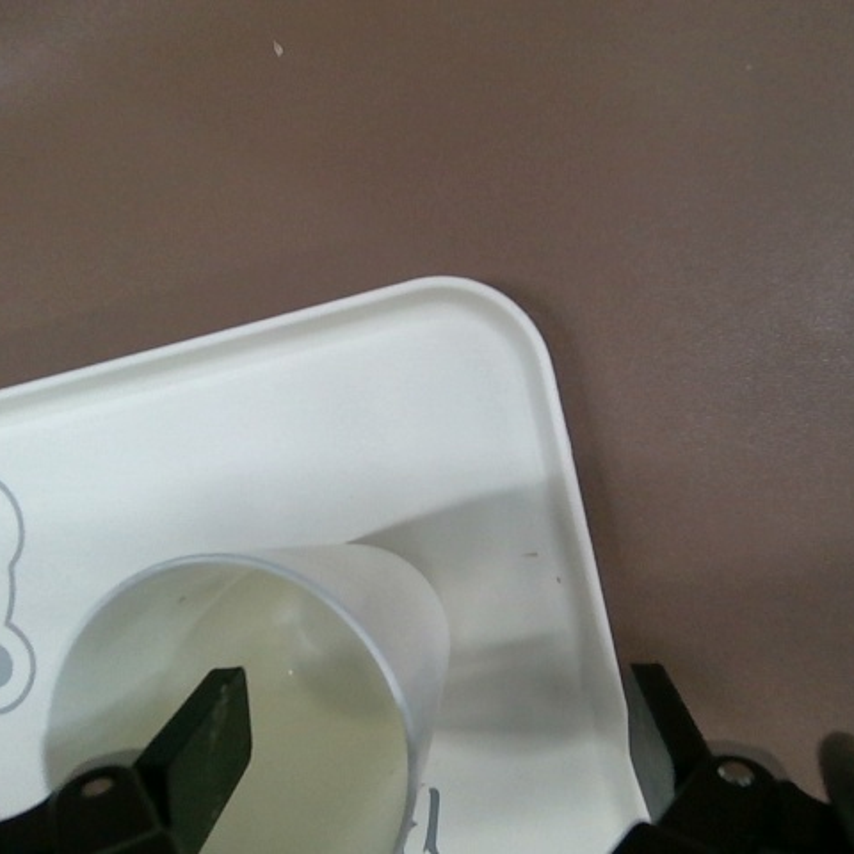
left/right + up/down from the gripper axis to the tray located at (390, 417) left 1.7 centimetres and up 5.8 centimetres
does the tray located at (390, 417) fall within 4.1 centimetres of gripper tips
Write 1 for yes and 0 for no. 0
